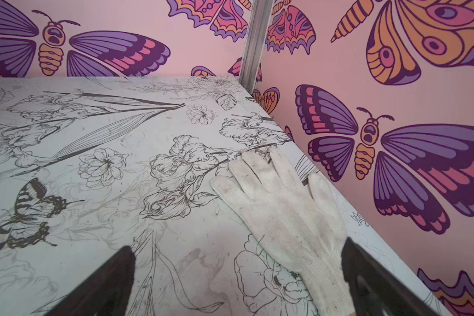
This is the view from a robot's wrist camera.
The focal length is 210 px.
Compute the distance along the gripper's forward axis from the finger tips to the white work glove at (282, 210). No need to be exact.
13 centimeters.
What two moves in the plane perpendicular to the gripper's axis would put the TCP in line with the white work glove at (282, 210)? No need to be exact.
It's 5 centimeters to the right and 10 centimeters down in the gripper's frame.
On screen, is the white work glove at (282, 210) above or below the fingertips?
In the photo, the white work glove at (282, 210) is above the fingertips.
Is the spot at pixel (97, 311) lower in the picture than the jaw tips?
Yes.
